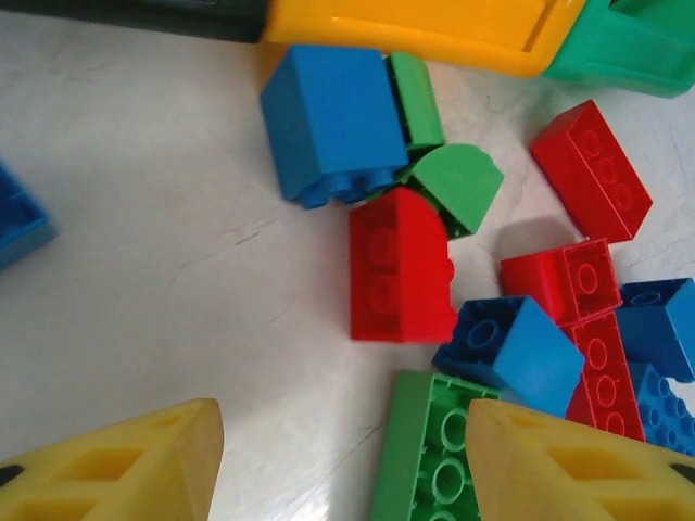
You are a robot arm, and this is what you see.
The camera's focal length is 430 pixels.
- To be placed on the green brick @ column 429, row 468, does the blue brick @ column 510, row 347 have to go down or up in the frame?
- down
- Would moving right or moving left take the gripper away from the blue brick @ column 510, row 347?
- left
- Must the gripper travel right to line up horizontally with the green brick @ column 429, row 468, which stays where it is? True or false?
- true
